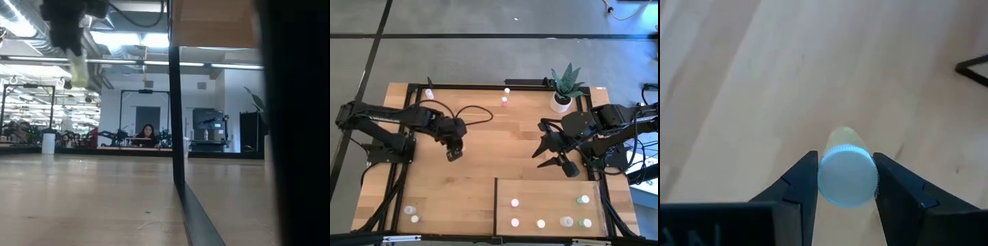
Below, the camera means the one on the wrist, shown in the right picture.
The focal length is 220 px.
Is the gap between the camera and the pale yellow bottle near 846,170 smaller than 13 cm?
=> Yes.
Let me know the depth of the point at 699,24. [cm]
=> ~26.6 cm.
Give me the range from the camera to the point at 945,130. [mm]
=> ~298 mm.
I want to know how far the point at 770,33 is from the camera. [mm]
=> ~274 mm.
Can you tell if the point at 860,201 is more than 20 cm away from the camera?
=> No.
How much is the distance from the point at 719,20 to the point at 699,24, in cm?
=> ~2.3 cm.
